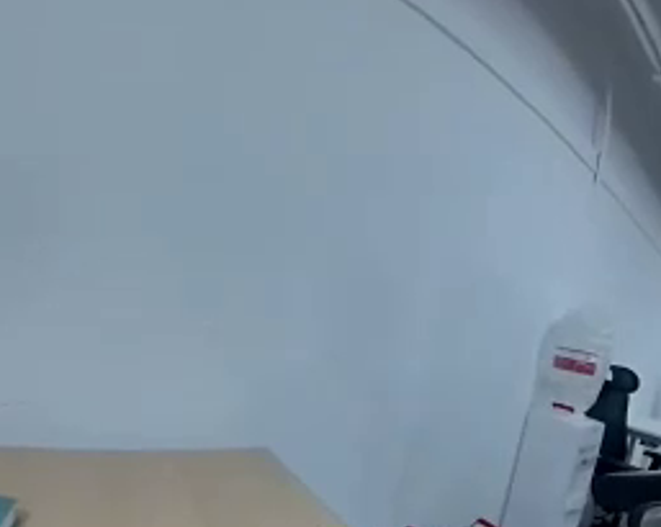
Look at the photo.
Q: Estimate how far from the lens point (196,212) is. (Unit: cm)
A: 84.4 centimetres
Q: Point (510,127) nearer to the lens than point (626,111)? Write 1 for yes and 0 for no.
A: 1
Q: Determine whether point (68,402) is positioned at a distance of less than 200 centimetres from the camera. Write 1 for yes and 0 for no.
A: 1
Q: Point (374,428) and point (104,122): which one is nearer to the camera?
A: point (104,122)
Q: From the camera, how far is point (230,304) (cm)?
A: 87.0 centimetres
